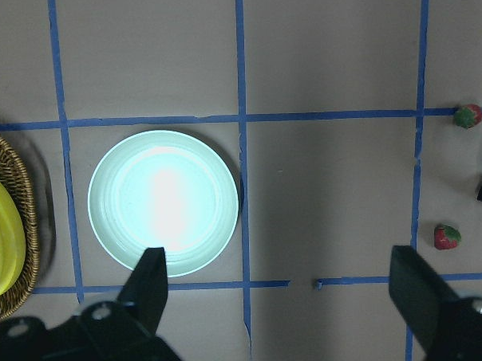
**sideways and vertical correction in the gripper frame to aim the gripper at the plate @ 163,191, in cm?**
13.7 cm left, 6.3 cm down

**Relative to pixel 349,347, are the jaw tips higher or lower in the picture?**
higher

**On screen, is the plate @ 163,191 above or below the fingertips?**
above

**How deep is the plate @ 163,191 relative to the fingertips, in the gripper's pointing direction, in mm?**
334 mm

